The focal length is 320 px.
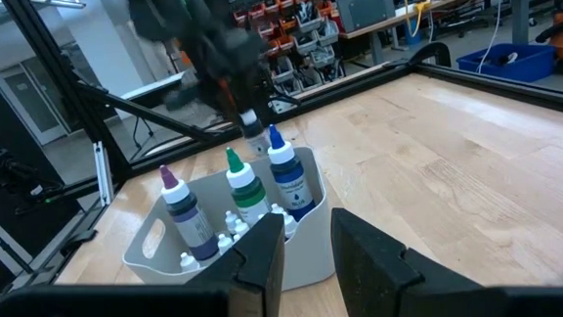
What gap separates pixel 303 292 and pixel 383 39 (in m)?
2.382

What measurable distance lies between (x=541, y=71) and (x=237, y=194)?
2.622 meters

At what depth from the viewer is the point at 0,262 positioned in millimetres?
1966

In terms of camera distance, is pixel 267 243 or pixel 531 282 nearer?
pixel 267 243

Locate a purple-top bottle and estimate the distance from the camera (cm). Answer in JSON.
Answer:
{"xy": [182, 213], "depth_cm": 33.7}

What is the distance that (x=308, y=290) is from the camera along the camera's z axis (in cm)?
27.9

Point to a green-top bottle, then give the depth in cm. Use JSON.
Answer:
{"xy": [246, 188], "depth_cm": 32.8}

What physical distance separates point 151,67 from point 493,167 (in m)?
4.467

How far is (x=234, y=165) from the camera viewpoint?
1.077ft

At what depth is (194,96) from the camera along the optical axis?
41.6 cm

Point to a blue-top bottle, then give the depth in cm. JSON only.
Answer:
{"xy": [289, 179], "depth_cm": 34.2}

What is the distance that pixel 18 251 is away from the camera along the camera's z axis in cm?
203.2

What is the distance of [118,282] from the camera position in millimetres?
388

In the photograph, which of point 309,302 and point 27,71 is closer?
point 309,302

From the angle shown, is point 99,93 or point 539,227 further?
point 99,93

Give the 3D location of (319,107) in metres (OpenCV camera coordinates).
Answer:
(0.087, -0.119, 0.744)

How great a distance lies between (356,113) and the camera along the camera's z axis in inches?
24.85

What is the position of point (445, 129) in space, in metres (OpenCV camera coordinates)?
(0.234, -0.041, 0.455)

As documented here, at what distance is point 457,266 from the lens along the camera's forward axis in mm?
252

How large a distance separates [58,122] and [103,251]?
4128 millimetres
